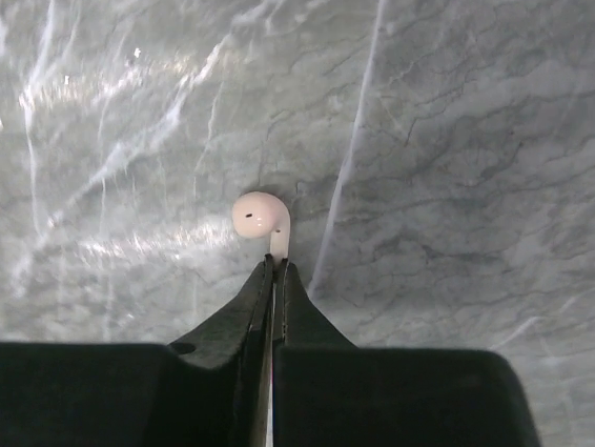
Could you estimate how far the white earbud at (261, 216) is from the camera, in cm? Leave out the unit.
14.0
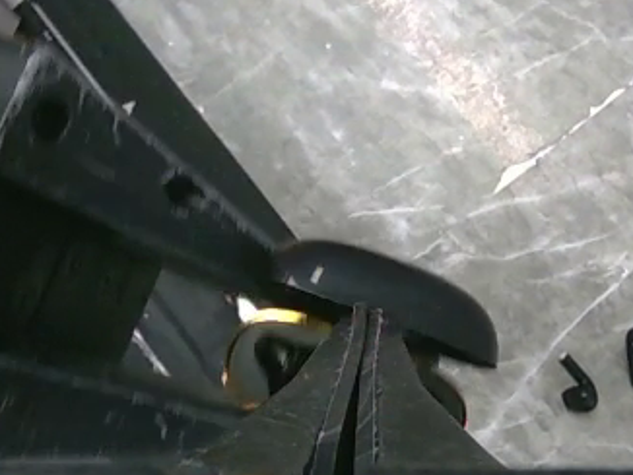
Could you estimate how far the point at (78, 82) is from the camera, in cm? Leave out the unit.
13.3
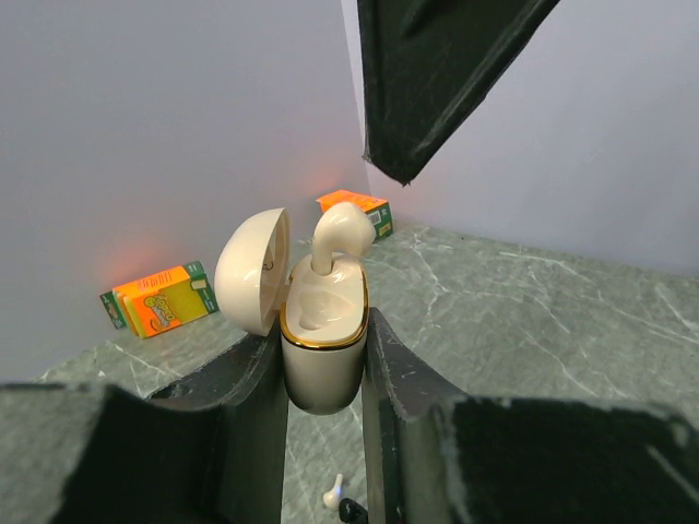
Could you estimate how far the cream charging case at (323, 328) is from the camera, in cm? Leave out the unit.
10.7
